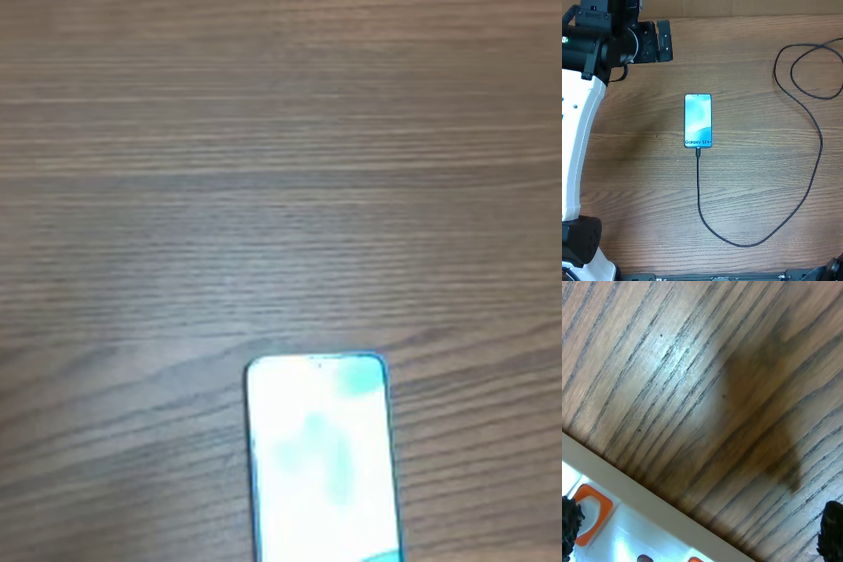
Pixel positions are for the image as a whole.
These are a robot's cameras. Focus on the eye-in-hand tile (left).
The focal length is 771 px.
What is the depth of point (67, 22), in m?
0.426
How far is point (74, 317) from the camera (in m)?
0.392
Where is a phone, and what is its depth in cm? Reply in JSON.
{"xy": [265, 515], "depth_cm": 38.1}
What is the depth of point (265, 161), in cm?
43.1
